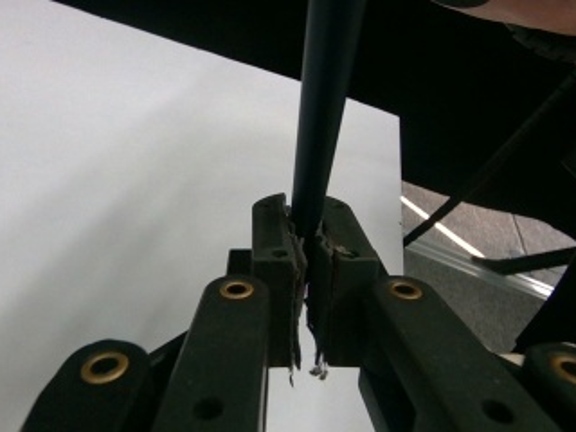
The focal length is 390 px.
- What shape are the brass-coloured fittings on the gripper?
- They are round rings with a dark hole in the middle.
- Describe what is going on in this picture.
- A black two-jaw gripper reaches in from the bottom of the picture, with a dark, straight rod between its fingertips. Below it is a plain white surface, and past its edge there are dark areas and a patch of grey floor.
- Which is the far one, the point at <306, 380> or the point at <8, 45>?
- Probably the point at <8, 45>.
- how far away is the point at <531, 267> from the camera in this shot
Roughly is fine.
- Maybe 1264 millimeters.
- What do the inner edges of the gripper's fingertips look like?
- They look rough and ragged, with torn bits hanging from the bottom.
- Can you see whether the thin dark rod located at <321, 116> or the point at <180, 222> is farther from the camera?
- Probably the point at <180, 222>.
